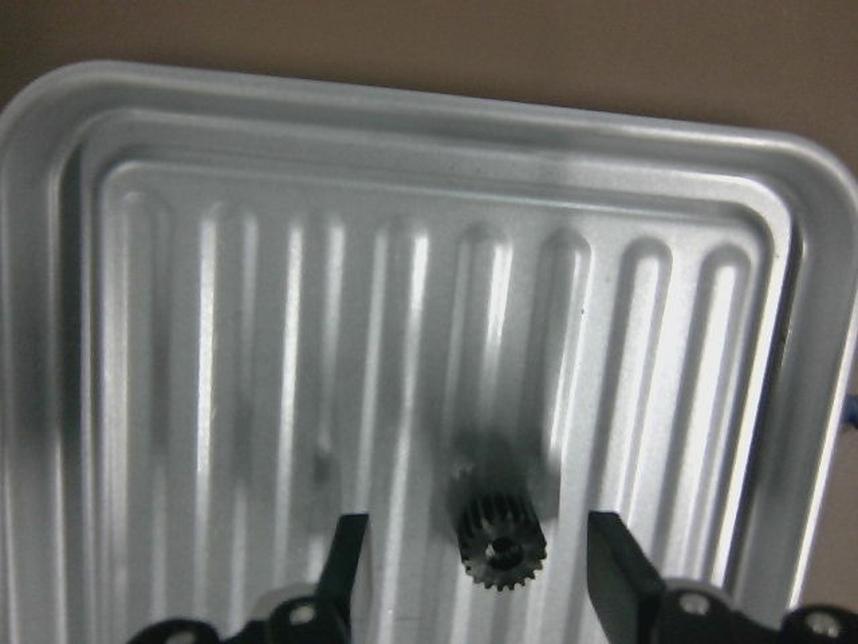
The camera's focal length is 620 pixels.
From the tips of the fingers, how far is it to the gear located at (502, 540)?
approx 8mm
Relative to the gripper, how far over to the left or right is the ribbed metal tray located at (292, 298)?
45mm to the left or so.
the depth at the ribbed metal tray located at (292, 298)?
That's 151mm.
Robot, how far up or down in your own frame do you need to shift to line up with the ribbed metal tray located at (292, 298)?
64mm up in the wrist view.
